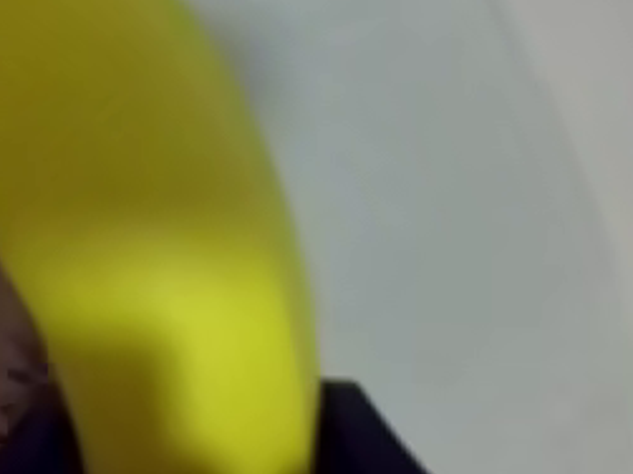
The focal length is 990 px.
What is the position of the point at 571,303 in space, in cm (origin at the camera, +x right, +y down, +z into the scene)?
(11.6, 3.0, 43.7)

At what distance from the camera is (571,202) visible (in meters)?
0.441

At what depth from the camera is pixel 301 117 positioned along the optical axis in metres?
0.388

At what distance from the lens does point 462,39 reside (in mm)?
423

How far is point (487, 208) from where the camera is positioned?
42.2cm

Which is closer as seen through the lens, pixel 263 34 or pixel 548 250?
pixel 263 34

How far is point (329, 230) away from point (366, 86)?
6.3 cm

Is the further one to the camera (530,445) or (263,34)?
(530,445)

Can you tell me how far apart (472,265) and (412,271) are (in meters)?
0.030

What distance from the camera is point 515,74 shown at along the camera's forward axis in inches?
17.07

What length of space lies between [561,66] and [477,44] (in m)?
0.043

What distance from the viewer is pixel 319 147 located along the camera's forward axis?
391mm

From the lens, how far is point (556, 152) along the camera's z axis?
43.9 cm

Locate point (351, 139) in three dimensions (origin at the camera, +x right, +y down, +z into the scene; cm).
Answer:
(1.4, -3.9, 39.7)

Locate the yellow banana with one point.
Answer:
(66, 187)

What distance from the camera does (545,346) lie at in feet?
1.409

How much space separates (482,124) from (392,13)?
63mm
